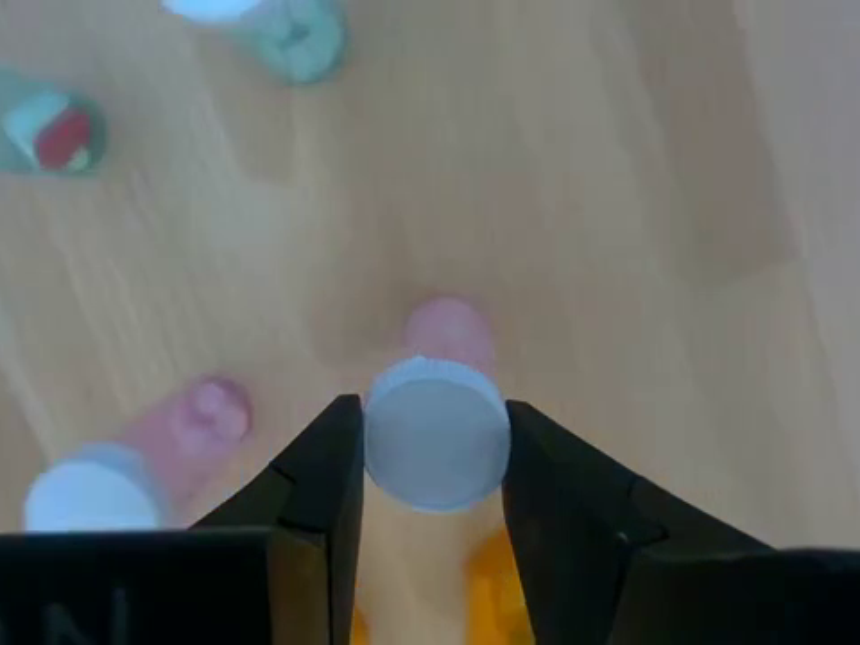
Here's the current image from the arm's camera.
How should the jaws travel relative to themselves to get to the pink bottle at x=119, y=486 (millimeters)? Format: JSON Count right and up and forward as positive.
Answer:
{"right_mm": -60, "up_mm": -9, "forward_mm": -6}
